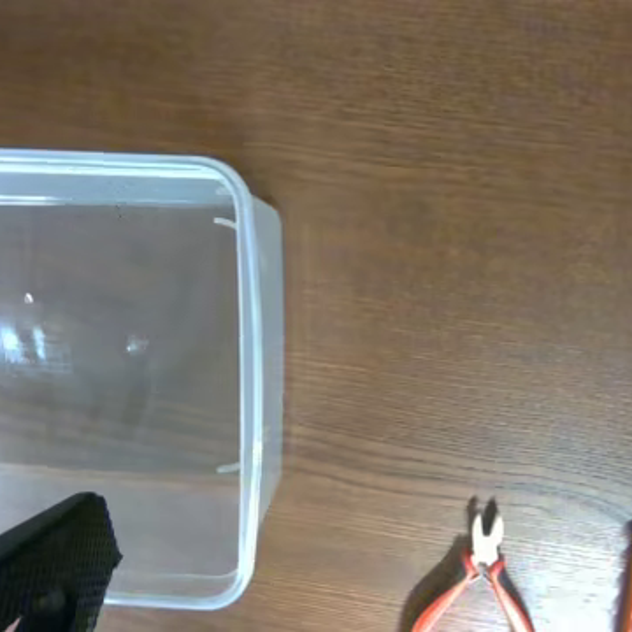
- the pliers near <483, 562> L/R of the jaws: Right
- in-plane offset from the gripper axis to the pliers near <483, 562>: Right by 0.058 metres and down by 0.192 metres
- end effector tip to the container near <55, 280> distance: 0.303 metres
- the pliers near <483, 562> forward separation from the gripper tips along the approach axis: 0.165 metres
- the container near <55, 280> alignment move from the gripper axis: Left by 0.189 metres and down by 0.047 metres
